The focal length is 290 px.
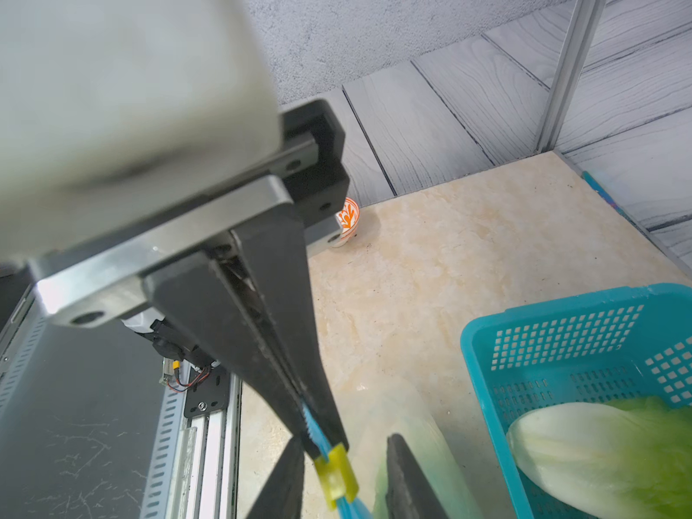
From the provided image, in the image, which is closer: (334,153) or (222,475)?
(334,153)

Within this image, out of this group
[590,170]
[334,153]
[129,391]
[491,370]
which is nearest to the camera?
[334,153]

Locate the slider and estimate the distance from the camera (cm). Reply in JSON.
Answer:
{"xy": [337, 476], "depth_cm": 9.2}

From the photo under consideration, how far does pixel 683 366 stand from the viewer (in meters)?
0.31

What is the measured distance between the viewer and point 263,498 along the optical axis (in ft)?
0.21

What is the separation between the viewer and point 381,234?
587 mm

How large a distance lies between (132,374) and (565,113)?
932 mm

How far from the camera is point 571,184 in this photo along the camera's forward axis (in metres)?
0.56

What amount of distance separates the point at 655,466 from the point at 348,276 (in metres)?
0.42

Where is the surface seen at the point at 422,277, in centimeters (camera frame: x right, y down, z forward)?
(13.5, 3.0, 50.9)

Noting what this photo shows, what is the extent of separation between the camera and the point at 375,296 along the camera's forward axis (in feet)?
1.66

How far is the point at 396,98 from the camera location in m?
0.55

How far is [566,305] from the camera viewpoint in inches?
12.62

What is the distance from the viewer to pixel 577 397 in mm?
352

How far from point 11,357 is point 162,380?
0.41 meters

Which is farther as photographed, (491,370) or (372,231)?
(372,231)

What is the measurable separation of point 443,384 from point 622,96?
517mm

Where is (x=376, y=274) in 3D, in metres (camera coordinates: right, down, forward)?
(0.055, 0.027, 0.533)
